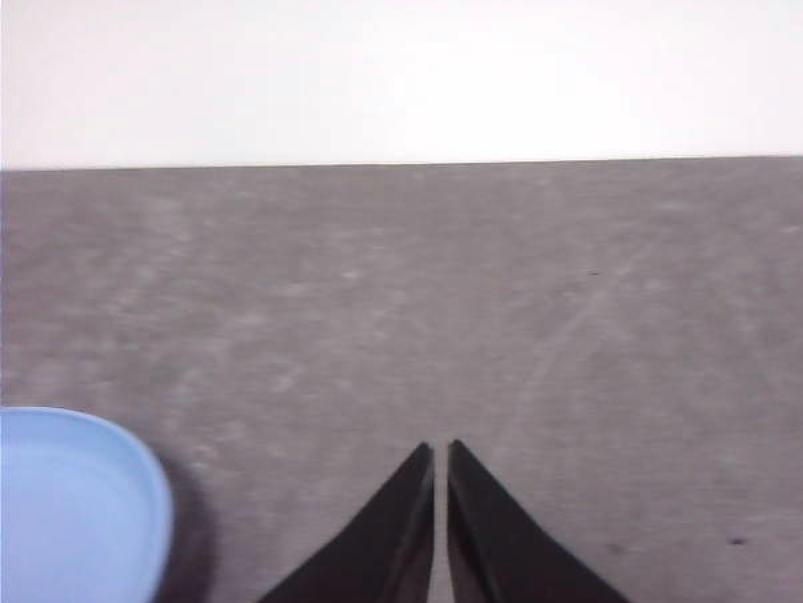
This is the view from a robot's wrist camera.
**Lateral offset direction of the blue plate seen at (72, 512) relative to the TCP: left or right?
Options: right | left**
left

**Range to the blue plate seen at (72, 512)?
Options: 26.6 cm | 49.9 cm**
26.6 cm

